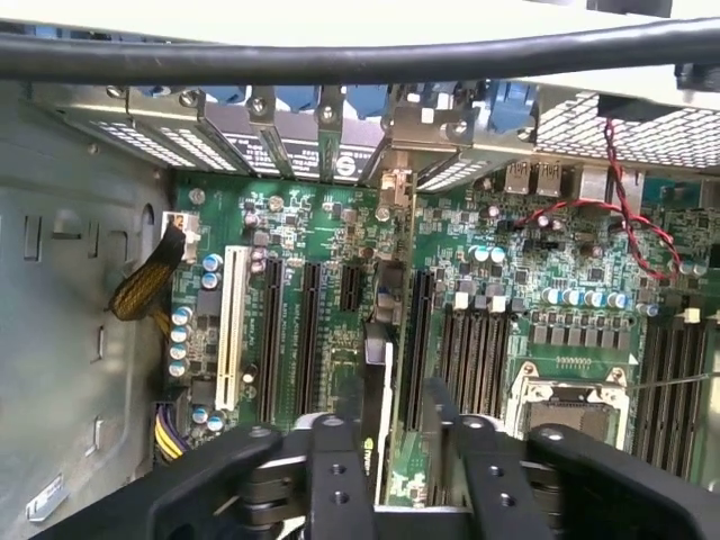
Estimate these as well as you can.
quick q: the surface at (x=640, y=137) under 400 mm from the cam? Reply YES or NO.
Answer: YES
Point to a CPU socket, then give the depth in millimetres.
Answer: (x=568, y=411), 259 mm
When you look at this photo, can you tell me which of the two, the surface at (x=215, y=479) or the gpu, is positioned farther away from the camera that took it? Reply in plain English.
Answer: The gpu, it's more distant.
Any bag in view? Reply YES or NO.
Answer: NO
